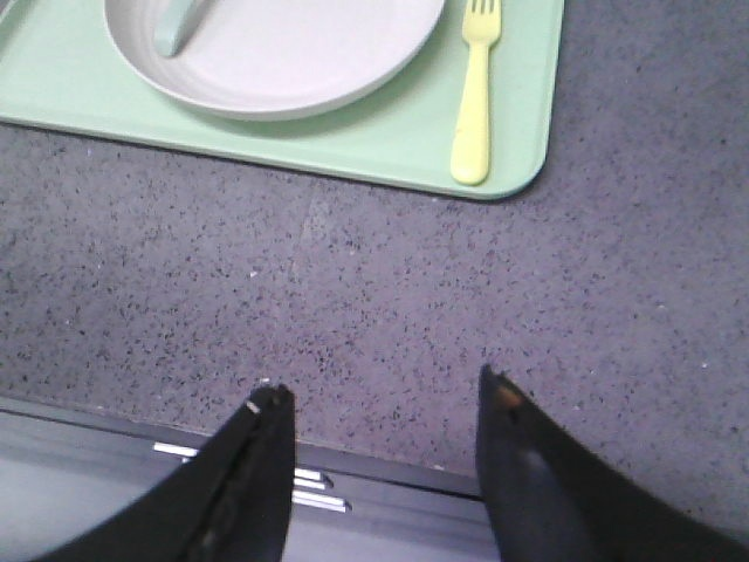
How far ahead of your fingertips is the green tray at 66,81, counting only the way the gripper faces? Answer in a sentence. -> In the gripper's forward direction, the gap from the tips to the green tray at 66,81 measures 31.0 centimeters.
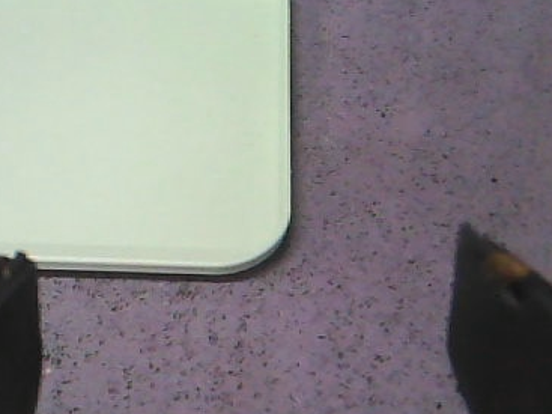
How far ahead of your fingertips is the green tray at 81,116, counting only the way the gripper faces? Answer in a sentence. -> In the gripper's forward direction, the gap from the tips to the green tray at 81,116 measures 29.0 centimeters.
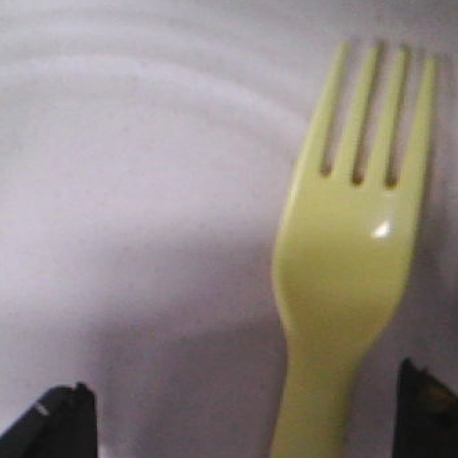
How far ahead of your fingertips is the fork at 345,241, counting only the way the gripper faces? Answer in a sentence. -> In the gripper's forward direction, the gap from the tips to the fork at 345,241 measures 1.8 centimeters.
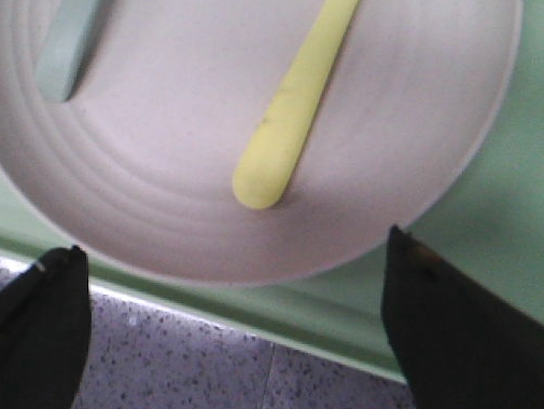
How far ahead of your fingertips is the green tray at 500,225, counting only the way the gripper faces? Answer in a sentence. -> In the gripper's forward direction, the gap from the tips to the green tray at 500,225 measures 9.7 centimeters.
